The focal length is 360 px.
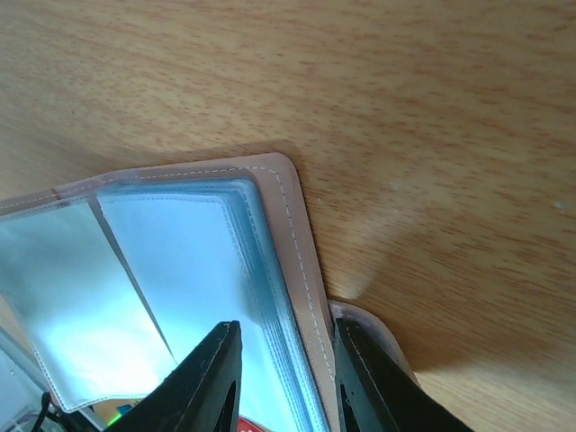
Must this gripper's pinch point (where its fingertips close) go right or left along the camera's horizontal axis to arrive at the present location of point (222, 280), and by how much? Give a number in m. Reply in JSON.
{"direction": "left", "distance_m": 0.018}

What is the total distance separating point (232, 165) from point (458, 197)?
53 millimetres

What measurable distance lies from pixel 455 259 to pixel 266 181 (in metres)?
0.04

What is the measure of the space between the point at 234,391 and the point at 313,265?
4.0 centimetres

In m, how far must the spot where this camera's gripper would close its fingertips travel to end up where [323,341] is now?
0.01

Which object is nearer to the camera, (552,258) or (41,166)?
(552,258)

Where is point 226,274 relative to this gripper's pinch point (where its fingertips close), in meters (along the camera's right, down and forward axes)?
(-0.017, -0.017, 0.003)

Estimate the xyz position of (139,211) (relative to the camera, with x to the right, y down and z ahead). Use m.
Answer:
(-0.044, 0.000, 0.107)

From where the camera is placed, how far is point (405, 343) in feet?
0.29

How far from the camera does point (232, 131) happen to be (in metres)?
0.09

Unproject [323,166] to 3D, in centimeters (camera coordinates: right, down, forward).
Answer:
(0.8, -1.0, 7.7)

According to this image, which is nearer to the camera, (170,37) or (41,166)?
(170,37)

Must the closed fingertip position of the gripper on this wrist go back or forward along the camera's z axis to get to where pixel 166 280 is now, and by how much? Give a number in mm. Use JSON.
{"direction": "forward", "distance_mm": 21}

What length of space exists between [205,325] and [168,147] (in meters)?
0.06

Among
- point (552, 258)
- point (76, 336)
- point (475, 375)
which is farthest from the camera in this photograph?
point (76, 336)

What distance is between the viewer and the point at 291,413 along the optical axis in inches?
4.55

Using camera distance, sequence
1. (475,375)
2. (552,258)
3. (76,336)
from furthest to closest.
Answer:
(76,336)
(475,375)
(552,258)

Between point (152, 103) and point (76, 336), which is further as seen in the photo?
point (76, 336)

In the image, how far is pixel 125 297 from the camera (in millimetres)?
137

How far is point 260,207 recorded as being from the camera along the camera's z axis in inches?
3.39

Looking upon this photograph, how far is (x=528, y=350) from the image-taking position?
2.80 inches

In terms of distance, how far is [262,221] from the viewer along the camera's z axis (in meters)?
0.09

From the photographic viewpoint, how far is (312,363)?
104mm

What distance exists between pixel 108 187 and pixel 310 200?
0.07 meters

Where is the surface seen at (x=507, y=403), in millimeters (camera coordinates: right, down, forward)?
(51, 44, 80)

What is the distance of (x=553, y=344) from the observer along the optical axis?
0.07 meters
